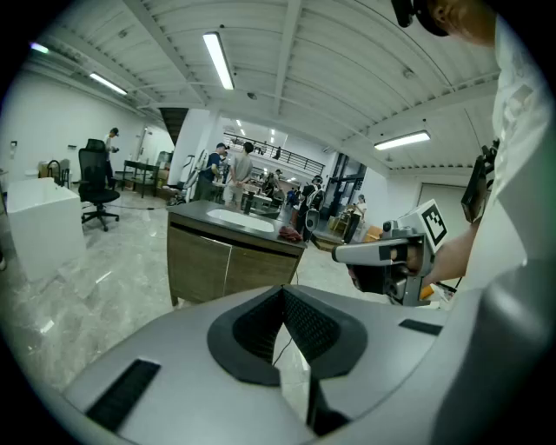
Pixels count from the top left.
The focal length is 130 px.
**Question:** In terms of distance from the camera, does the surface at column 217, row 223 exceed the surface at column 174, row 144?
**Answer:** No

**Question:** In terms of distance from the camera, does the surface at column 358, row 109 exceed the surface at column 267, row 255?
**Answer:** Yes

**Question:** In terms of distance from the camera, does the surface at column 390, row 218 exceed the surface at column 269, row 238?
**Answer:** Yes

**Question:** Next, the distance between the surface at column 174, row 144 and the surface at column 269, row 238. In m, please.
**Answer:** roughly 5.88m

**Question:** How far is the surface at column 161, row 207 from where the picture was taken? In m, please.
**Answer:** About 2.39m.

